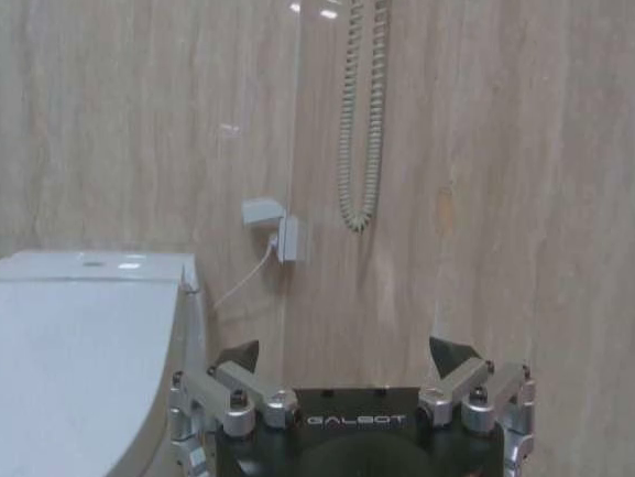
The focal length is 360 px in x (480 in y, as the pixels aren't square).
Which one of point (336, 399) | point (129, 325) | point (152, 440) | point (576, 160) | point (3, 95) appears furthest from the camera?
point (3, 95)

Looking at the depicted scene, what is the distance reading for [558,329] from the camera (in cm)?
18.1

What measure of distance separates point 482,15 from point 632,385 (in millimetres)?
197

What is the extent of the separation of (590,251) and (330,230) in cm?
43.4

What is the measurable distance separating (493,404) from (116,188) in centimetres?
91.0

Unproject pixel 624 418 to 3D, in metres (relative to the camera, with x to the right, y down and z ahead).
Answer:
(0.137, 0.060, 0.151)

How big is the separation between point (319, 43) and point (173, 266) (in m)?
0.462

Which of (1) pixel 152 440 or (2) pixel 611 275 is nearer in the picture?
(2) pixel 611 275

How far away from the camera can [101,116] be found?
84.1 cm

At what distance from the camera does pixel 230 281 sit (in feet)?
2.978

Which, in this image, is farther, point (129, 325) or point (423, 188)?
point (129, 325)

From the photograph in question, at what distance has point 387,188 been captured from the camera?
1.262ft

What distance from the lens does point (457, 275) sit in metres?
0.263

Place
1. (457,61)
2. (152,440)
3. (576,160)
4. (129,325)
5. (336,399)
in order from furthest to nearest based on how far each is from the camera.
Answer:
(129,325) > (152,440) > (457,61) > (576,160) > (336,399)

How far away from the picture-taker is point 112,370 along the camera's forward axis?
0.519m

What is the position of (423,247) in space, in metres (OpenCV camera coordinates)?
(0.093, 0.006, 0.311)

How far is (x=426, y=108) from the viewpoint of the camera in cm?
31.7

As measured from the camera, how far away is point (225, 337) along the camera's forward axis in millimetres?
907

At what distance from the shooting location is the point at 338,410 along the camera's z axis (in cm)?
13.0

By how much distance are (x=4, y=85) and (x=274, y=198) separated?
1.969 ft

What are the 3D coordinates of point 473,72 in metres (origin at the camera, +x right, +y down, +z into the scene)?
(0.115, -0.091, 0.256)

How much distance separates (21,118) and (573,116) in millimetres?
1003

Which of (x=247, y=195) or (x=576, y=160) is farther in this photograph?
(x=247, y=195)
